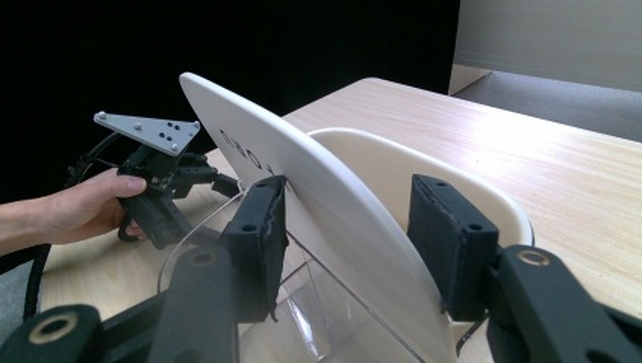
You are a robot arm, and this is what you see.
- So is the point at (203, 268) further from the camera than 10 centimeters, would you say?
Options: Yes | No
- No
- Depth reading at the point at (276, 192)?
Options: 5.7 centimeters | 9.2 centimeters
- 9.2 centimeters
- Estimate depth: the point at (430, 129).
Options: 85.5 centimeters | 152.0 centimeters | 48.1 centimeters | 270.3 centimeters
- 48.1 centimeters
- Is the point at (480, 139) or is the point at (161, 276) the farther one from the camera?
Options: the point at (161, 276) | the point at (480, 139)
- the point at (480, 139)
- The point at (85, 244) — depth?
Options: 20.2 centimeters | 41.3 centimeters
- 41.3 centimeters
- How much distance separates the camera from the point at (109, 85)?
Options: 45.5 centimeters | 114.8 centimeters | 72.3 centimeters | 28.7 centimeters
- 72.3 centimeters
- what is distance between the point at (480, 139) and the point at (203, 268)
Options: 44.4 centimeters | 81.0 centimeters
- 44.4 centimeters
